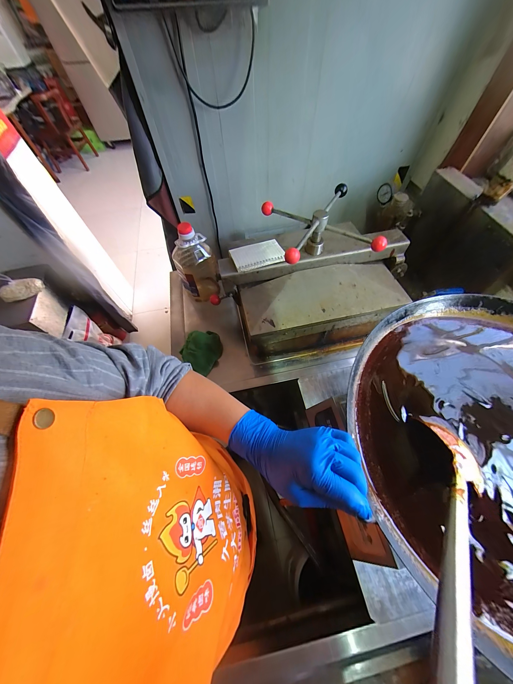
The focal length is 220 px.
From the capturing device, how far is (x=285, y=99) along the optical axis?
634 millimetres

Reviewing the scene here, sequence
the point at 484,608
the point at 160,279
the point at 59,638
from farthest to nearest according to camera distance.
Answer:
the point at 160,279 → the point at 484,608 → the point at 59,638

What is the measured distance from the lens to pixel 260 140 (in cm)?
71.6

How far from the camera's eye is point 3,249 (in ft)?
3.951

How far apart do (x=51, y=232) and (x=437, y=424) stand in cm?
176.0

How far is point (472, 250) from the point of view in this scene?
2.123 feet

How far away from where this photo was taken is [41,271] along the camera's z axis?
132.9 centimetres

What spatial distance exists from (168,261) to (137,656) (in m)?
2.669

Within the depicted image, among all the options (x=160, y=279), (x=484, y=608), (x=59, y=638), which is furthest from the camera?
(x=160, y=279)

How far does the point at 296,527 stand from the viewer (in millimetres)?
742

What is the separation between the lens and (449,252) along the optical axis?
28.76 inches

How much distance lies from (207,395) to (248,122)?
0.782 m

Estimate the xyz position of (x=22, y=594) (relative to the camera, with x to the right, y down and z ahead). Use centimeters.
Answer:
(-12.2, 13.1, 11.6)

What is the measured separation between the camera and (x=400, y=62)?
0.600 m

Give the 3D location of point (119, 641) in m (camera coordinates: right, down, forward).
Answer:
(-0.089, 0.195, 0.145)

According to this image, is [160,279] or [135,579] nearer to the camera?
[135,579]

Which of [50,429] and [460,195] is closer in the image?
[50,429]

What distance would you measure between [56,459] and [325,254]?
66.5 centimetres

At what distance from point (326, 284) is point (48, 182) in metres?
2.019

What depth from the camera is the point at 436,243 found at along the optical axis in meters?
0.780

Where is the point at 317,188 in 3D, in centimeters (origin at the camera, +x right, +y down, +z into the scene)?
(23.8, -60.0, 87.3)

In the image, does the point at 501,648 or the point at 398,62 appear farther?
the point at 398,62

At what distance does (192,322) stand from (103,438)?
647mm
